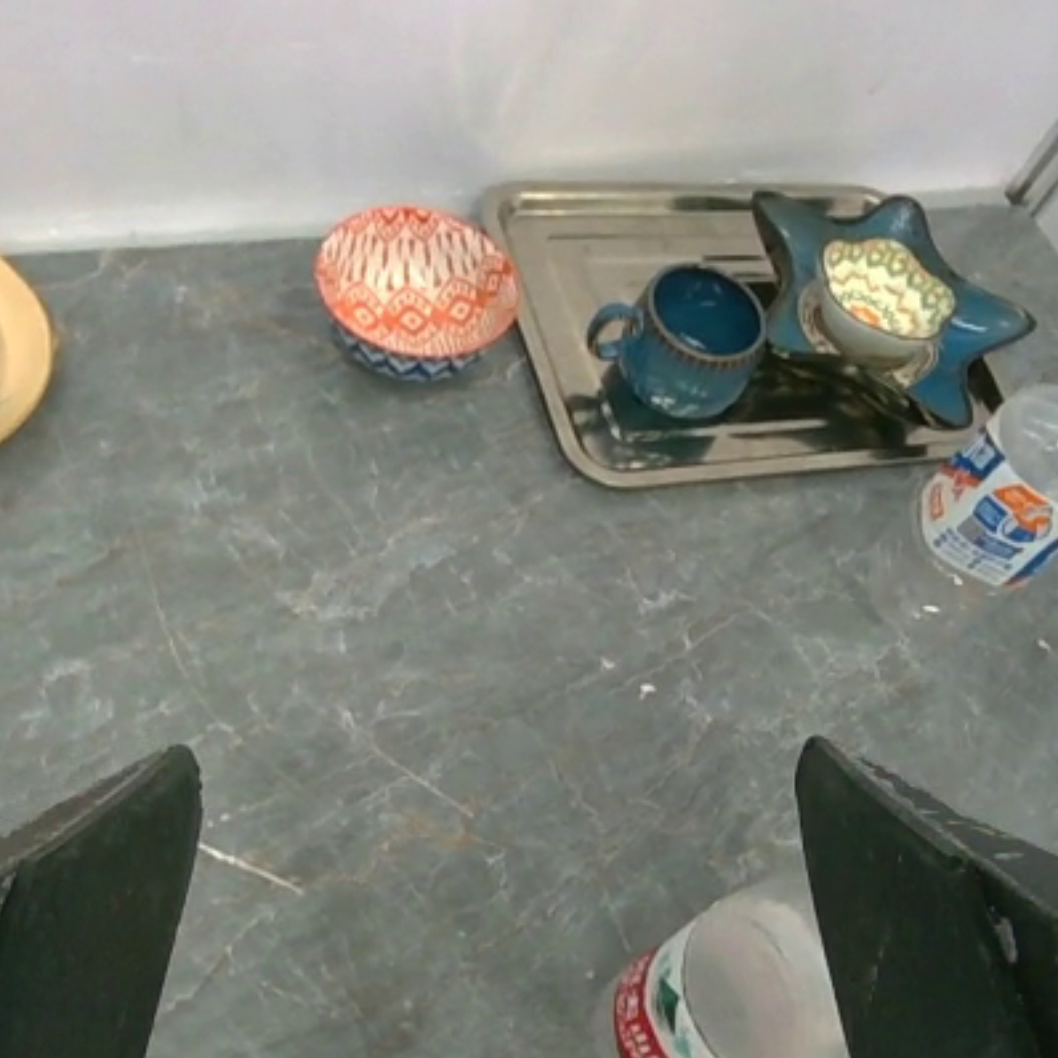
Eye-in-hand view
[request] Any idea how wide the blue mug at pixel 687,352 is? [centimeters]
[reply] 9.4
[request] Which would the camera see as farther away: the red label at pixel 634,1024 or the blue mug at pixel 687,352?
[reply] blue mug
